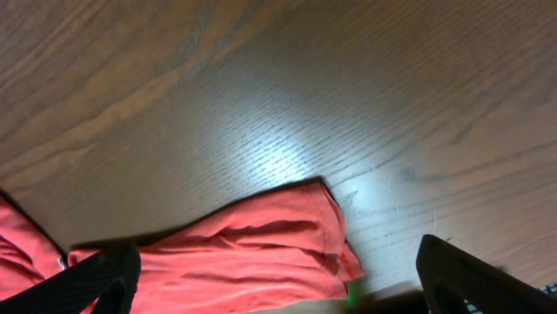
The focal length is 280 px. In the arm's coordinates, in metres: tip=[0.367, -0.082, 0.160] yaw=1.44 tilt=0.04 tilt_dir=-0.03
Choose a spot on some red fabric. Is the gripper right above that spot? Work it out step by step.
Red fabric: at (264, 257)
Spot straight below the gripper: (276, 106)
Gap right in the picture ≈ -0.013 m
Gap up in the picture ≈ -0.181 m
Picture right, in the arm's axes = (cos(yaw), sin(yaw)) = (cos(1.44), sin(1.44)) = (0.130, 0.991)
Picture up, in the arm's axes = (-sin(yaw), cos(yaw)) = (-0.991, 0.130)
Move = gap right × picture right + gap up × picture up = -0.013 × (0.130, 0.991) + (-0.181) × (-0.991, 0.130) = (0.178, -0.036) m
Goal = tip + move = (0.367, -0.082) + (0.178, -0.036) = (0.545, -0.118) m
Length of the move = √(0.178² + (-0.036)²) = 0.182 m
Lined up (within 0.02 m)? 0.182 ≥ 0.02, so no
